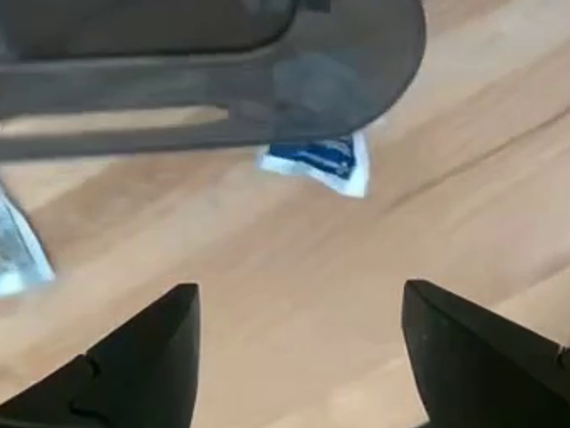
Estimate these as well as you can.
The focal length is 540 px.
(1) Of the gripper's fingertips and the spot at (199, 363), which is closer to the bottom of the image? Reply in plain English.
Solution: The spot at (199, 363) is nearer the bottom of the image than the gripper's fingertips.
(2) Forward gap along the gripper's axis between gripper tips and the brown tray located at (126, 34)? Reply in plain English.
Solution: About 9.1cm, forward only.
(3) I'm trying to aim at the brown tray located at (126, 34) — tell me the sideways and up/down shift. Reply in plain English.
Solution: 5.0cm to the left and 4.7cm up to line up with the brown tray located at (126, 34).
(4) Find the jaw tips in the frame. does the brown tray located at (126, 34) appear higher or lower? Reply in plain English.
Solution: The brown tray located at (126, 34) is higher in the frame.
